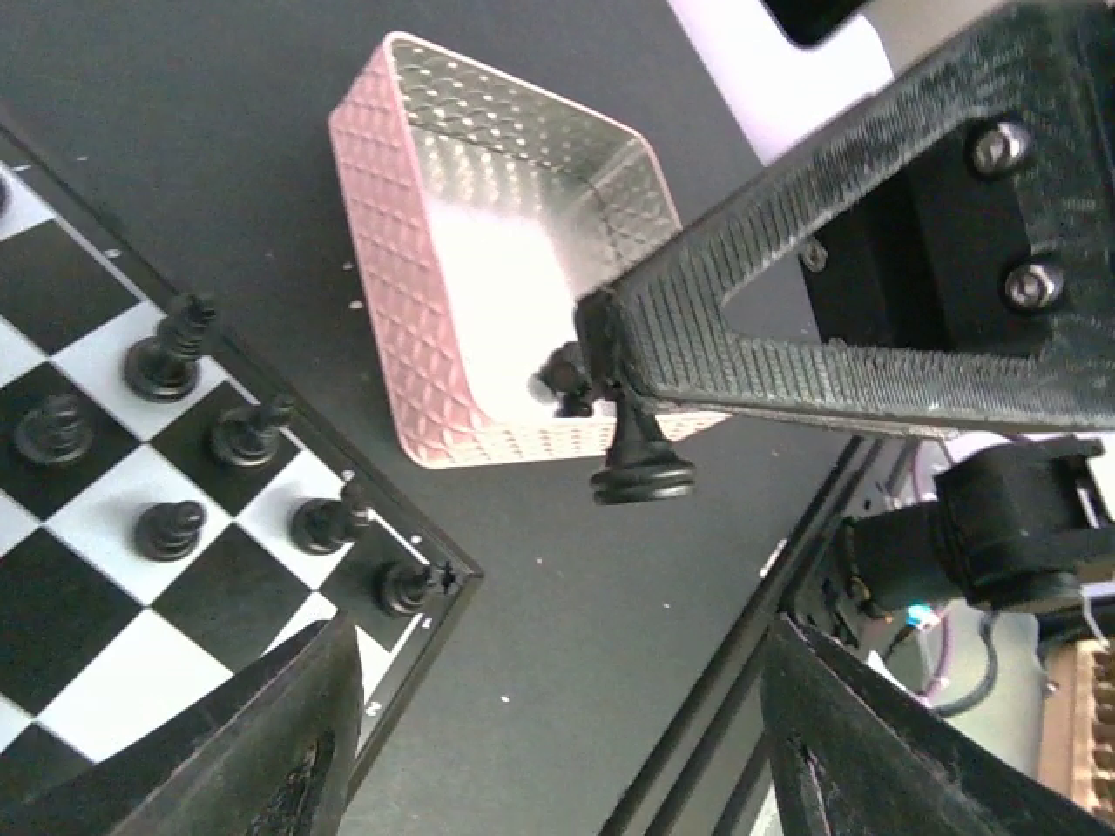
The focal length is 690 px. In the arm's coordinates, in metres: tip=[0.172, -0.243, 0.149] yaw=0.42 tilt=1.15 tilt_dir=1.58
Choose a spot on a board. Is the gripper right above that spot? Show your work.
Board: at (117, 636)
Going straight down, the gripper lands at: (228, 739)
Error right in the picture ≈ -0.038 m
Error up in the picture ≈ 0.019 m
Picture right, in the arm's axes = (cos(yaw), sin(yaw)) = (cos(0.42), sin(0.42)) = (0.913, 0.408)
Picture up, in the arm's axes = (-sin(yaw), cos(yaw)) = (-0.408, 0.913)
Move = error right × picture right + error up × picture up = -0.038 × (0.913, 0.408) + 0.019 × (-0.408, 0.913) = (-0.042, 0.002) m
Goal = tip + move = (0.172, -0.243) + (-0.042, 0.002) = (0.130, -0.241) m
Distance to move = √((-0.042)² + 0.002²) = 0.042 m
Lined up (within 0.02 m)? 0.042 ≥ 0.02, so no
